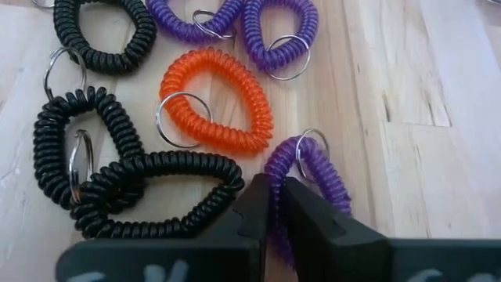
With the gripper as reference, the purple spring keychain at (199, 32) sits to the left.
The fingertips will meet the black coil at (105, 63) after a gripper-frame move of 2.6 in to the left, 2.0 in up and 0.2 in forward.
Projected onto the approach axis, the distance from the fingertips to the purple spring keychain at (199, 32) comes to 0.9 in.
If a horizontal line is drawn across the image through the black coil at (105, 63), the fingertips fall below it.
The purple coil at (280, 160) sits 0.7 in from the gripper's fingertips.
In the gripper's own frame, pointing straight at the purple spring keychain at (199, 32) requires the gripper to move up.
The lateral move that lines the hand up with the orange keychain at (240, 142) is 0.6 in to the left.
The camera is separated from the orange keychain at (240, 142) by 3.8 in.
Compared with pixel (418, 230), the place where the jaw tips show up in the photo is higher.
